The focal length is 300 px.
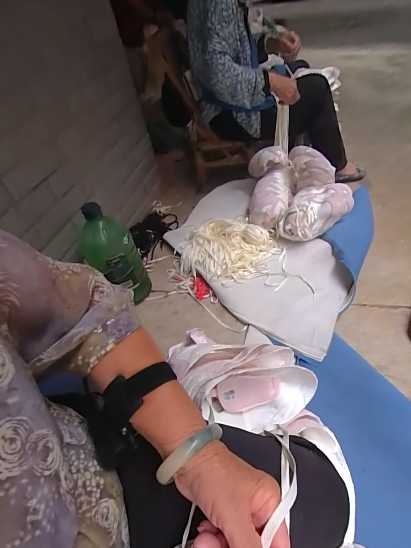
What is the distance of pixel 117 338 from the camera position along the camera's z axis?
0.908 ft

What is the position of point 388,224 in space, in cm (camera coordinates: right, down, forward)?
(75.8, -18.7, 118.4)

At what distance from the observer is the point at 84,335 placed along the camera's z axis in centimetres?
26.6

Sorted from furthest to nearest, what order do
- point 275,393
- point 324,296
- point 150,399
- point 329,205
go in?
point 329,205
point 324,296
point 275,393
point 150,399

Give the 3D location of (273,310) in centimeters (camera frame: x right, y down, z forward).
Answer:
(22.1, 12.6, 90.7)

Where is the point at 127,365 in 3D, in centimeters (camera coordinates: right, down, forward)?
(-7.0, 8.7, 26.8)

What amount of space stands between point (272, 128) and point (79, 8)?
699mm

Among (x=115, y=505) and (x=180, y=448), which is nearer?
(x=180, y=448)

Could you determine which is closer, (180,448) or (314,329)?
(180,448)

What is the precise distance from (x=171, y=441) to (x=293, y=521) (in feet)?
0.511

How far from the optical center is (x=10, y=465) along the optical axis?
175 mm

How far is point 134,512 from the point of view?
0.913 ft

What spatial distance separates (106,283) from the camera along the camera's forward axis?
0.310m

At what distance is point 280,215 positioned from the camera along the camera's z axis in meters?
1.102

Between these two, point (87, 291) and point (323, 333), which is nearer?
point (87, 291)

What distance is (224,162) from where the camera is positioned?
1.434m

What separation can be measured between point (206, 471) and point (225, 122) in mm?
1238

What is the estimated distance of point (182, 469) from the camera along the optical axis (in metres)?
0.225

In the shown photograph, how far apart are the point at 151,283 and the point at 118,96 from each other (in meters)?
0.641

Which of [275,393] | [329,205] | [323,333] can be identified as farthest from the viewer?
[329,205]

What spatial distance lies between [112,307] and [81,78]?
939 millimetres

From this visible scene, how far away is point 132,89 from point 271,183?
610 millimetres

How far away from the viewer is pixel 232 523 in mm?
188
